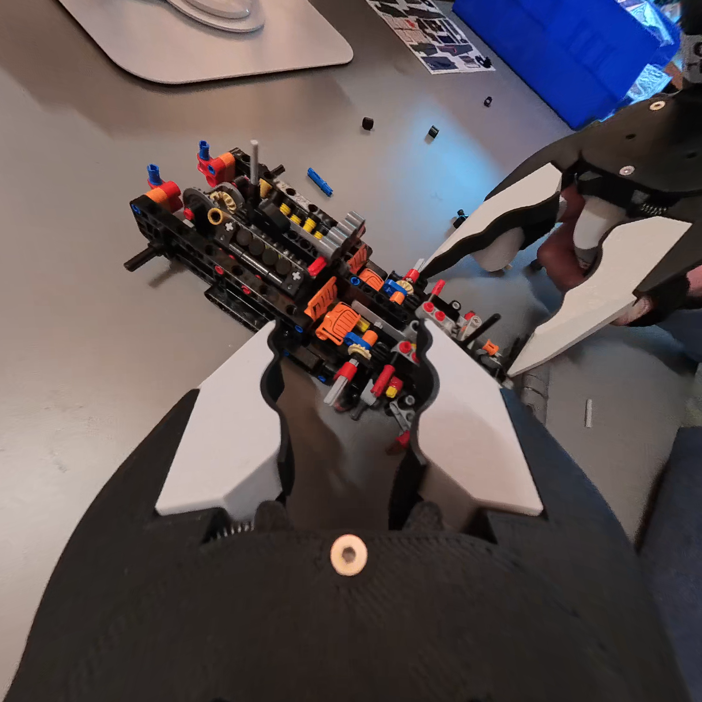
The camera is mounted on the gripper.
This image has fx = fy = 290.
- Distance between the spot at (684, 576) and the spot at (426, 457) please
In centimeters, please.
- around 21.7 cm
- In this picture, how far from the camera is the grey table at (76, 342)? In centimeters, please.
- around 13.3 cm
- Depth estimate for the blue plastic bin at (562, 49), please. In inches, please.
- around 15.3 in
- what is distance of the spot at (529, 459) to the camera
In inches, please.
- around 2.7 in
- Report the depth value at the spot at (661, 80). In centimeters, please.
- around 40.7 cm
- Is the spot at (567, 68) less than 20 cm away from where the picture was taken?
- no
